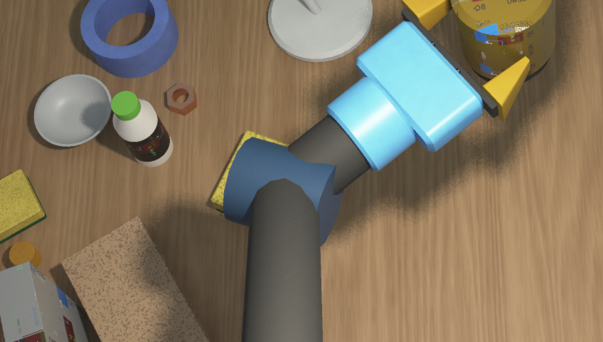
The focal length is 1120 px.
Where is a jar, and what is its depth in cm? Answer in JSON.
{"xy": [505, 34], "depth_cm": 89.9}
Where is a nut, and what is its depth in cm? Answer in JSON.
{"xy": [180, 92], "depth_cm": 134.1}
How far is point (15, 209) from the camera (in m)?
1.292
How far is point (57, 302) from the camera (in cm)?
116.2
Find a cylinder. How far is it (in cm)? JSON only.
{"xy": [24, 254], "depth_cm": 126.8}
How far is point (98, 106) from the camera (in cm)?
135.3
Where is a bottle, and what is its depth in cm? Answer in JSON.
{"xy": [141, 130], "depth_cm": 123.8}
